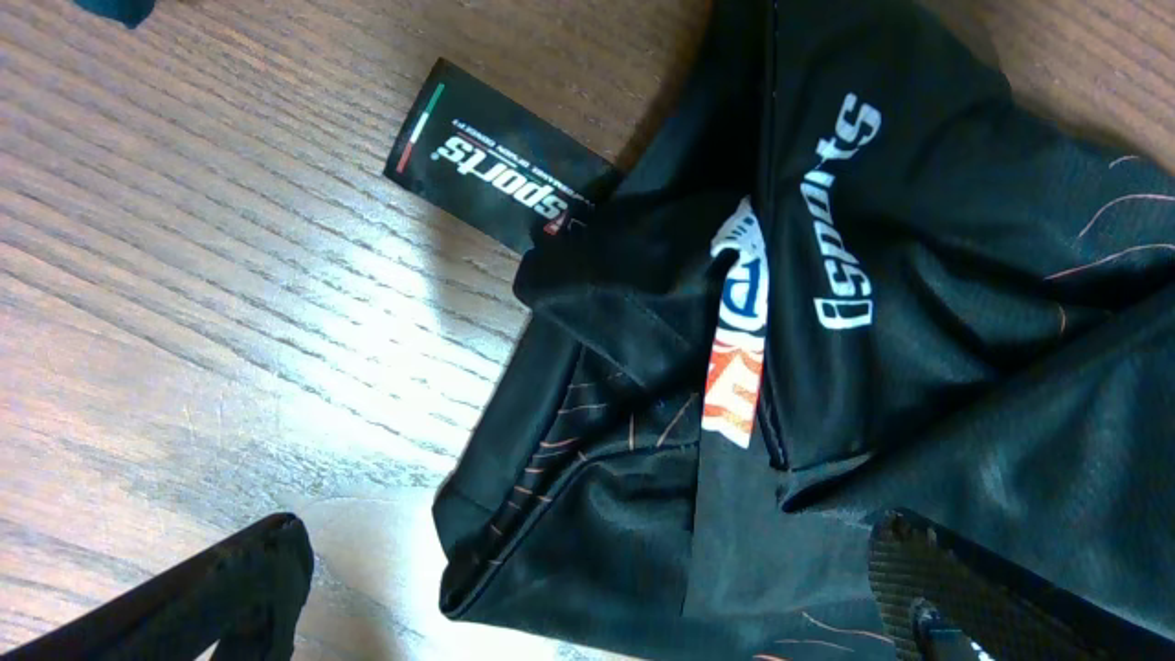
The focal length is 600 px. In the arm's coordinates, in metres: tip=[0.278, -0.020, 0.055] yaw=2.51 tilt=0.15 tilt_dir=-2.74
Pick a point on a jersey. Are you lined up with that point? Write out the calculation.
Jersey: pixel (863, 313)
Spot straight below the gripper: (570, 382)
Error right in the image ≈ 0.071 m
Error up in the image ≈ 0.021 m
Image right, in the arm's axes = (cos(yaw), sin(yaw)) = (cos(2.51), sin(2.51)) = (-0.807, 0.590)
Image up, in the arm's axes = (-sin(yaw), cos(yaw)) = (-0.590, -0.807)
Move = error right × image right + error up × image up = 0.071 × (-0.807, 0.590) + 0.021 × (-0.590, -0.807) = (-0.070, 0.025) m
Goal = tip + move = (0.278, -0.020) + (-0.070, 0.025) = (0.208, 0.005) m
Length of the move = √((-0.070)² + 0.025²) = 0.074 m
Lined up (within 0.02 m)? 0.074 ≥ 0.02, so no
